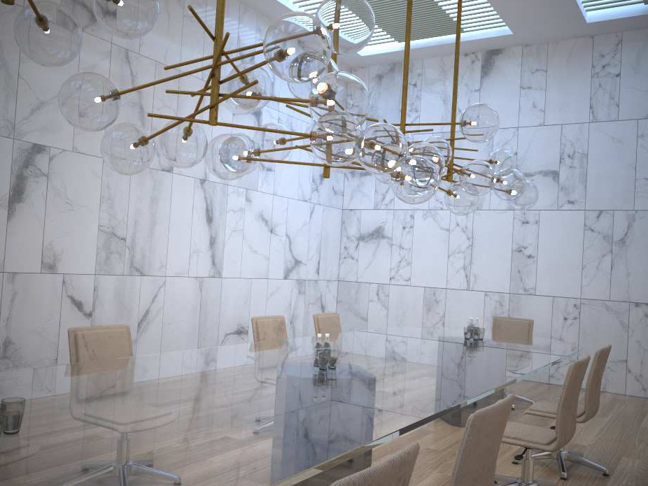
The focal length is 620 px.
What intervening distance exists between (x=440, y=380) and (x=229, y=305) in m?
5.10

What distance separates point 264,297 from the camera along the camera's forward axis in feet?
29.8

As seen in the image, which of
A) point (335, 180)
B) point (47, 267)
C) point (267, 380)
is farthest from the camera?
point (335, 180)

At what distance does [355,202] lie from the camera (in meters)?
10.8

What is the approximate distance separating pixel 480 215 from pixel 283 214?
3.03m

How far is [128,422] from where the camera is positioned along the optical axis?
2412 millimetres

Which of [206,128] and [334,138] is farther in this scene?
[206,128]

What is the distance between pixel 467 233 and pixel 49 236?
6043 millimetres

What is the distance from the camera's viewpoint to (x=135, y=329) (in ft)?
23.3

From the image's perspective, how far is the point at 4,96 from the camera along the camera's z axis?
5.76 metres

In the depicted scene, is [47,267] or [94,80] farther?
[47,267]

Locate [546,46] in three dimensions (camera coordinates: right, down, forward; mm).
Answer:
(3297, -2908, 9164)

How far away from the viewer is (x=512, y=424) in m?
4.31

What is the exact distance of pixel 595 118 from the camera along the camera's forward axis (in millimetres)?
8735

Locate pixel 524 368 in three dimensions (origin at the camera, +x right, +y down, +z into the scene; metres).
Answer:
(1.45, 0.91, 4.45)

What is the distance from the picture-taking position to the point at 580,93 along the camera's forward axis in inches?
349

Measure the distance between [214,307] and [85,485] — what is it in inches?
257

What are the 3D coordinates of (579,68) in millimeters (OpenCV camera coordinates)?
(3666, -2514, 8896)

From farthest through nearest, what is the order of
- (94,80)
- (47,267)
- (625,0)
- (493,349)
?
(625,0) > (47,267) > (493,349) > (94,80)

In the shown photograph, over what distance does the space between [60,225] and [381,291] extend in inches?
218

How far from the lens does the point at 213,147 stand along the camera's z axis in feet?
12.0

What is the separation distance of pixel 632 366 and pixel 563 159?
3029mm

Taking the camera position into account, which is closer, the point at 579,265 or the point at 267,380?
the point at 267,380
